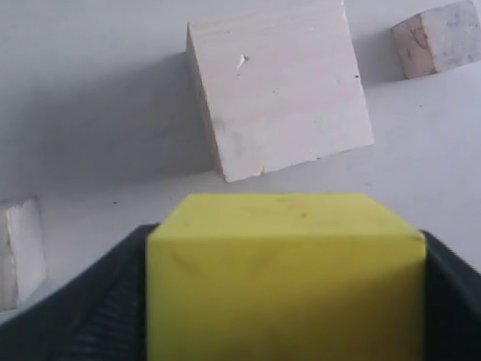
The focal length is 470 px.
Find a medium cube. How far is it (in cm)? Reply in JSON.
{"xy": [9, 254], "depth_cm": 23.3}
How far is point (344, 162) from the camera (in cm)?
32.4
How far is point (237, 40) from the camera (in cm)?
22.7
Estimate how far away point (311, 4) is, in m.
0.237
